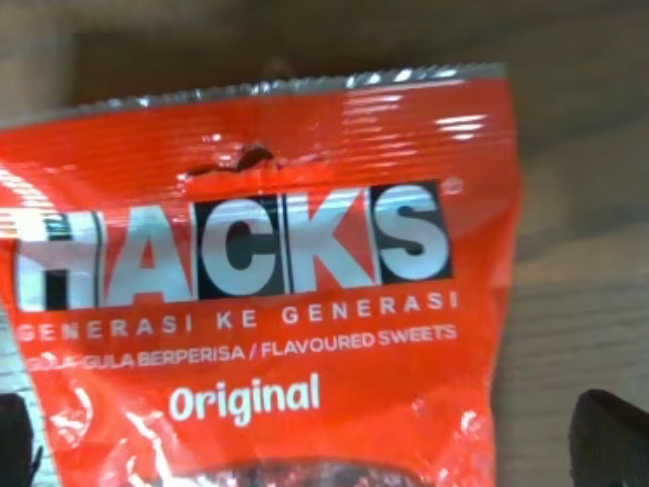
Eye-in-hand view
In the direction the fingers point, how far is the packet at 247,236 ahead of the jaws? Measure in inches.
approx. 1.2 inches
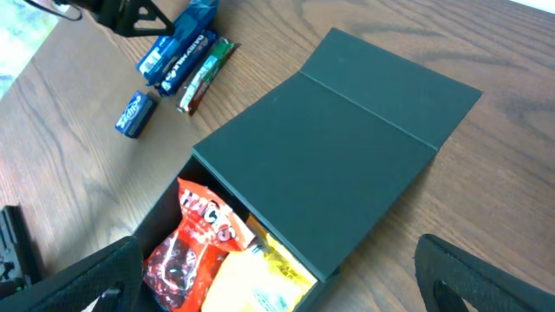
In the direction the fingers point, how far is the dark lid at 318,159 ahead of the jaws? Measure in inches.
approx. 8.1 inches
